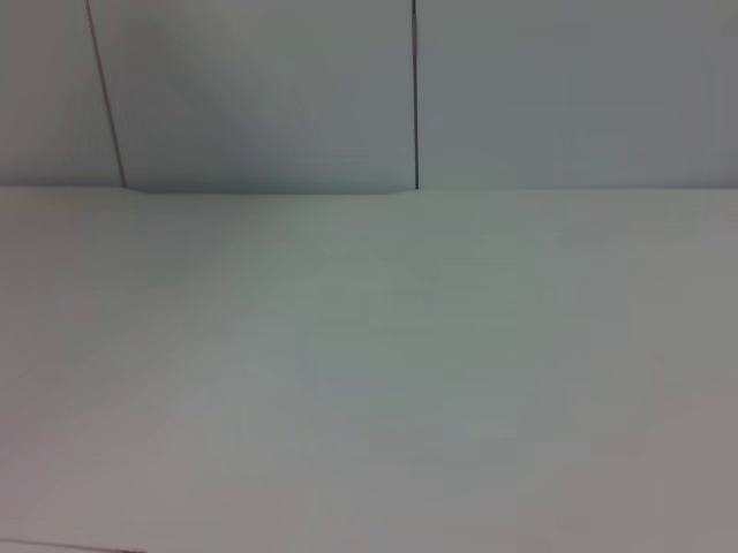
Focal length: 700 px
Q1. Estimate depth: pixel 532,182. Give it in millimetres.
A1. ~864 mm

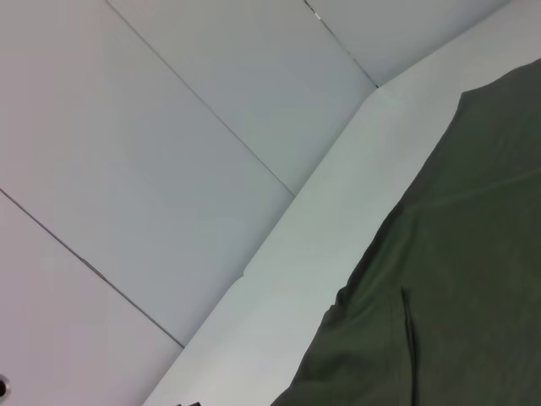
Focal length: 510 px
Q2. Estimate depth: pixel 253,33. Give it in millimetres.
A2. ~1114 mm

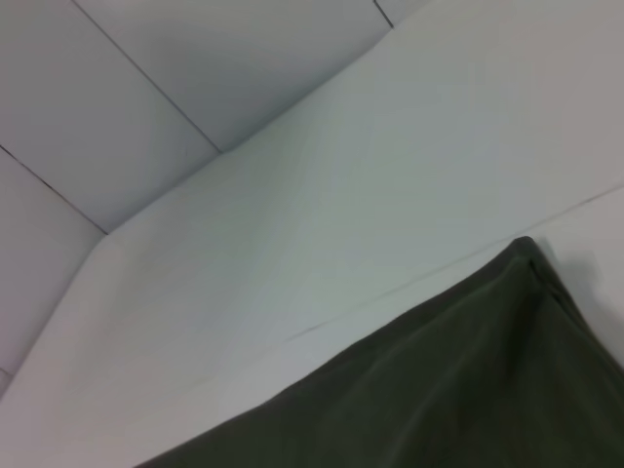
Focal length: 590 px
Q3. Estimate depth: pixel 205,214. Give it in millimetres.
A3. ~946 mm

